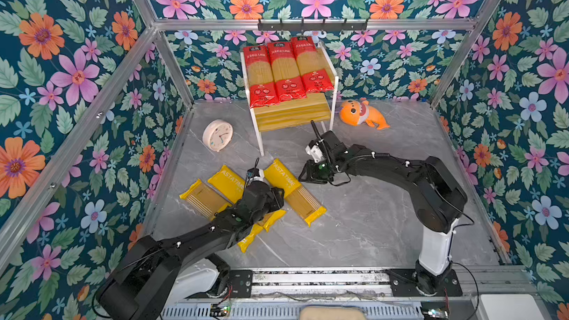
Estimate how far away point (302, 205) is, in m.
0.891
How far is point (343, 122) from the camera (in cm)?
110.9
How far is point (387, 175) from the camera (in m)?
0.591
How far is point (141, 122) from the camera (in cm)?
92.1
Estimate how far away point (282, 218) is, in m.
0.888
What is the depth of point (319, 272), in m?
0.788
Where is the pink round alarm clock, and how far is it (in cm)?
(218, 134), 101.1 cm
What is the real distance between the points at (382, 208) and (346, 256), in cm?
21.2
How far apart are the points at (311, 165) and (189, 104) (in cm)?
76.4
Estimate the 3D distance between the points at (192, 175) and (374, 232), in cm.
70.2
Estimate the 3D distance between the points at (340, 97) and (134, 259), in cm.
102.0
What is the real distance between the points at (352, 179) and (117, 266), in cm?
74.2
